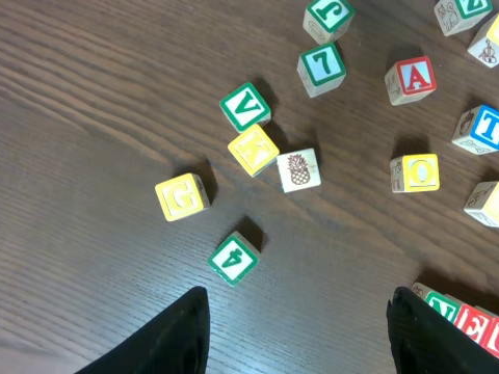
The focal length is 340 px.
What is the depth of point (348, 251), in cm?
29.8
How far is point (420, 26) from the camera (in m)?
0.310
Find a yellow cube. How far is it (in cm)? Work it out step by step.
Pixel: (254, 150)
Endpoints: (242, 134), (266, 165)
Size in pixels = sqrt((266 - 242)^2 + (165 - 134)^2) = 39 px
True size ≈ 3.1 cm
Depth = focal length * true size / size in pixels = 340 * 3.1 / 39 = 27.0 cm
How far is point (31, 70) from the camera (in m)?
0.284
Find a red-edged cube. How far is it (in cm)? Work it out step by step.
Pixel: (411, 77)
Endpoints: (387, 85), (434, 75)
Size in pixels = sqrt((434 - 387)^2 + (85 - 75)^2) = 48 px
True size ≈ 3.8 cm
Depth = focal length * true size / size in pixels = 340 * 3.8 / 48 = 26.9 cm
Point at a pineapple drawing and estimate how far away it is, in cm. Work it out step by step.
Pixel: (297, 165)
Endpoints: (294, 155), (302, 184)
Size in pixels = sqrt((302 - 294)^2 + (184 - 155)^2) = 30 px
True size ≈ 2.4 cm
Depth = focal length * true size / size in pixels = 340 * 2.4 / 30 = 27.2 cm
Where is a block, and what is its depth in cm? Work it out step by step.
Pixel: (180, 191)
Endpoints: (176, 178), (189, 215)
Size in pixels = sqrt((189 - 176)^2 + (215 - 178)^2) = 39 px
True size ≈ 3.0 cm
Depth = focal length * true size / size in pixels = 340 * 3.0 / 39 = 26.2 cm
